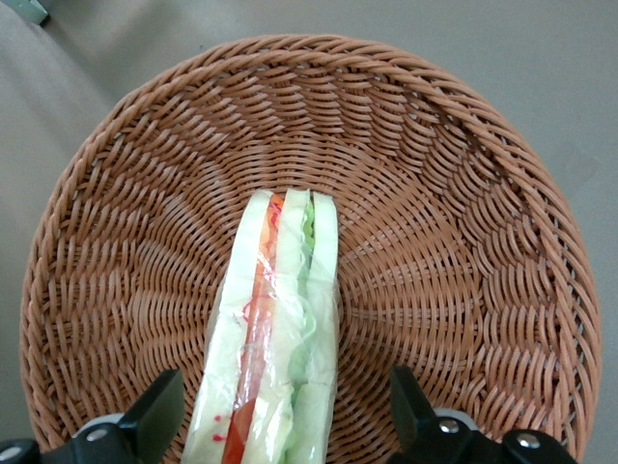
Query: Looking at this photo, what's the depth of the spot at <36, 25>, in centimetres? No need to be exact.
Result: About 30 cm from the camera.
Query: Point to the reddish-brown wicker basket.
Result: <463, 222>
Query: Locate a sandwich with one point.
Result: <274, 328>
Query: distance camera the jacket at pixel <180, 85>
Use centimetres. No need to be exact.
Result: No jacket in view, so I can't say.
Query: How much distance separates the camera from the spot at <400, 313>, in centimetres? No need to be exact.
Result: Roughly 22 cm.
